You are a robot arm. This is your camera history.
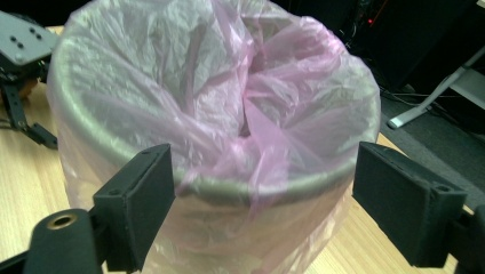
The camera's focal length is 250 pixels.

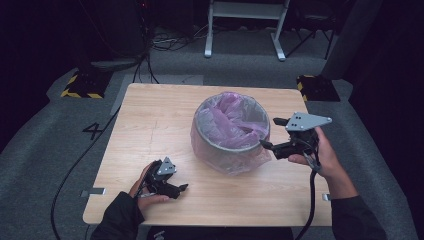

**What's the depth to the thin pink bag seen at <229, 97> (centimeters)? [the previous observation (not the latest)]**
19.7

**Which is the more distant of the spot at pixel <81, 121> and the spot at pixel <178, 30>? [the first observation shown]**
spot at pixel <178, 30>

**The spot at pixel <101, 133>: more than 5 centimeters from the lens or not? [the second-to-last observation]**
yes

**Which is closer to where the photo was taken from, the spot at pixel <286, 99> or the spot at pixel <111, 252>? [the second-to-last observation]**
spot at pixel <111, 252>

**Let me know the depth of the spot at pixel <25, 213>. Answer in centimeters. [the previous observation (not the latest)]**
25.8

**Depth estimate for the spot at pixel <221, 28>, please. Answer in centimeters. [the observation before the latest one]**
19.9

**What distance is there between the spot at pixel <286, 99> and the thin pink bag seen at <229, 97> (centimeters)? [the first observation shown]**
4.9

